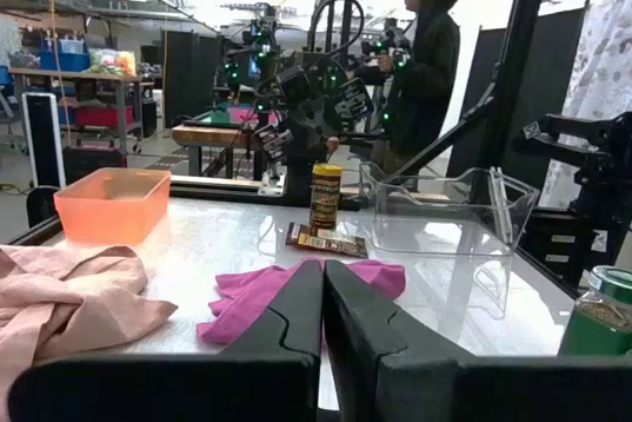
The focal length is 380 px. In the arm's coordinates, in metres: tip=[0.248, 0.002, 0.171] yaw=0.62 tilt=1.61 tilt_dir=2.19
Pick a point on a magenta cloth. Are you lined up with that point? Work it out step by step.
Magenta cloth: pixel (248, 290)
Spot straight below the gripper: below the picture
Gap right in the picture ≈ -0.045 m
Gap up in the picture ≈ 0.245 m
Picture right, in the arm's axes = (cos(yaw), sin(yaw)) = (cos(0.62), sin(0.62)) = (0.814, 0.581)
Picture up, in the arm's axes = (-sin(yaw), cos(yaw)) = (-0.581, 0.814)
Move = gap right × picture right + gap up × picture up = -0.045 × (0.814, 0.581) + 0.245 × (-0.581, 0.814) = (-0.179, 0.173) m
Goal = tip + move = (0.248, 0.002) + (-0.179, 0.173) = (0.069, 0.175) m
Distance to move = √((-0.179)² + 0.173²) = 0.249 m
Lined up (within 0.02 m)? 0.249 ≥ 0.02, so no
